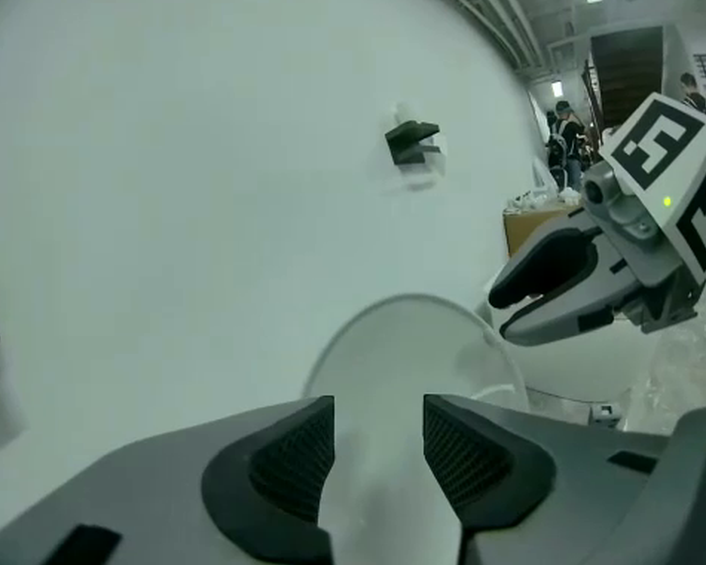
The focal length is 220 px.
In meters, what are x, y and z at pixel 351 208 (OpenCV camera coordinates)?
(-0.005, -0.176, 0.521)

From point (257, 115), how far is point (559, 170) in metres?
3.241

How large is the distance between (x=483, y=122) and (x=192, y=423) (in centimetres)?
173.9

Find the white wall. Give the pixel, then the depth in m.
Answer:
[196,131], 0.329 m

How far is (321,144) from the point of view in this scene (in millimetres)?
474

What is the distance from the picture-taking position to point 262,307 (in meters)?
0.408

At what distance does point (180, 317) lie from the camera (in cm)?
32.9

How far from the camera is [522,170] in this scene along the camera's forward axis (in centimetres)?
147.1

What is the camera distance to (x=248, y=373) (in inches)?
15.34

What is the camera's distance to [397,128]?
21.41 inches

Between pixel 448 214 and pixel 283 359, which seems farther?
pixel 448 214

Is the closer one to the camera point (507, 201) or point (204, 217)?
point (204, 217)

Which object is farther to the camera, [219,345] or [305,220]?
[305,220]

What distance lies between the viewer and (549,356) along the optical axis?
24.79 inches

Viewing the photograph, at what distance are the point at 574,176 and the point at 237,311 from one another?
3481mm

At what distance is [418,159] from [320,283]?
52.5cm

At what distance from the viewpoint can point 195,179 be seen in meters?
0.338

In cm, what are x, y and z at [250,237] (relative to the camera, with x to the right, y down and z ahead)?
(-19.0, -8.3, 39.7)
